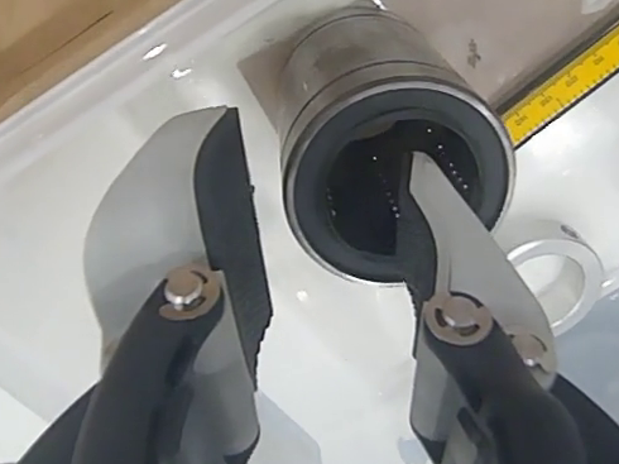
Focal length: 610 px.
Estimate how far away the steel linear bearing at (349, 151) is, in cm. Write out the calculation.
True span: about 4.5 cm
Edges: (282, 192), (465, 83)
Span in the image = sqrt((465 - 282)^2 + (192 - 83)^2) = 213 px
Depth = focal length * true span / span in the image = 610 * 4.5 / 213 = 12.9 cm
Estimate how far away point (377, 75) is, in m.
0.127
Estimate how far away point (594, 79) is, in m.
0.195
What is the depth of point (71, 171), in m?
0.199
